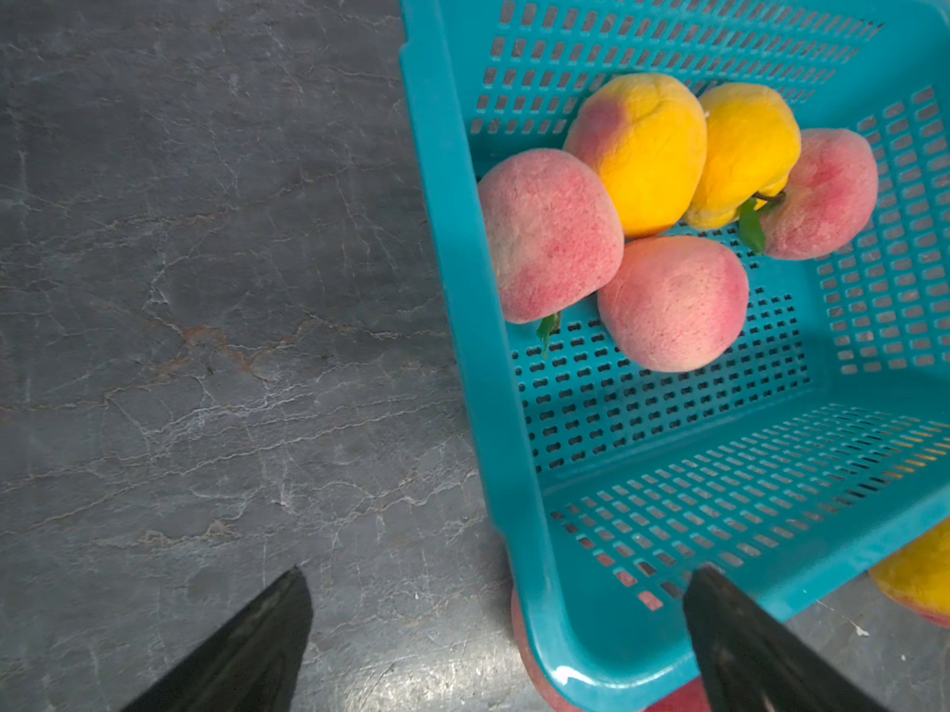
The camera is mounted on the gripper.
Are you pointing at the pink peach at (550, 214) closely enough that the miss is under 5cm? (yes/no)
no

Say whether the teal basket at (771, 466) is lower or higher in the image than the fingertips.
higher

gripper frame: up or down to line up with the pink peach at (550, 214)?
up

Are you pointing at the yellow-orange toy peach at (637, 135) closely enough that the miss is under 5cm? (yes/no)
no

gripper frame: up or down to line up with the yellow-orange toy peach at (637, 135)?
up

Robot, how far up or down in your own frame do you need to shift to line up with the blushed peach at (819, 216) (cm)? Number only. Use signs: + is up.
+5.0

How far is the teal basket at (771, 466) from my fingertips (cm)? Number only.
20.6

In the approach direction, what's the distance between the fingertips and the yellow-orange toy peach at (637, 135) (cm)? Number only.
15.5

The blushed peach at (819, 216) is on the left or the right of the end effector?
right

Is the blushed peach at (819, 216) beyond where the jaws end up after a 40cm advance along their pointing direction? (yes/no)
no

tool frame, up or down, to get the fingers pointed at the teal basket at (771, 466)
down

